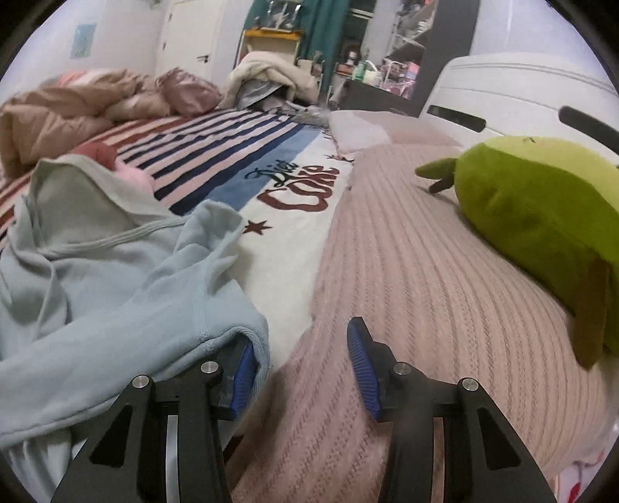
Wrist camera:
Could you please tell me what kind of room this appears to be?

A bedroom

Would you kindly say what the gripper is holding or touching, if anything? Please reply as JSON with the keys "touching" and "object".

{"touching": true, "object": "light blue-grey garment"}

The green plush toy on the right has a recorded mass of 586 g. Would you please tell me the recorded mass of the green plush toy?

The recorded mass of the green plush toy is 586 g.

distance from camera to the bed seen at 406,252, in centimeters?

17.3cm.

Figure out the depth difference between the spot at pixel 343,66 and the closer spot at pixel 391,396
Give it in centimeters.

192.1cm.

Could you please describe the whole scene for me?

A black gripper with blue pads inside its fingers is over a bed, with a light blue-grey garment draped against its left finger. The bed has a striped cover with lettering and stars, a ribbed pink pillow or cushion, and a green plush toy on the right. Rumpled bedding, a white door and a teal curtain can be seen further back.

